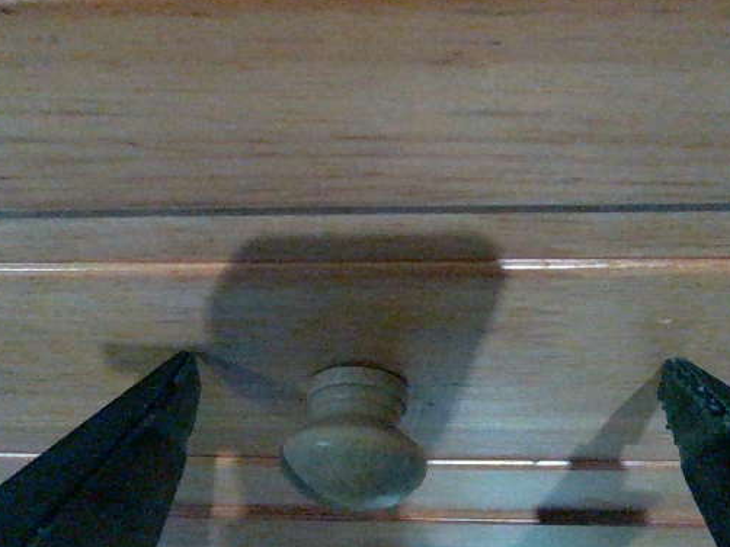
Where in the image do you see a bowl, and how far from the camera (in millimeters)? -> No bowl in view
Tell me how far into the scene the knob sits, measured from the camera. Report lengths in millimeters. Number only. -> 89
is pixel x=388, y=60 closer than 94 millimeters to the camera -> Yes
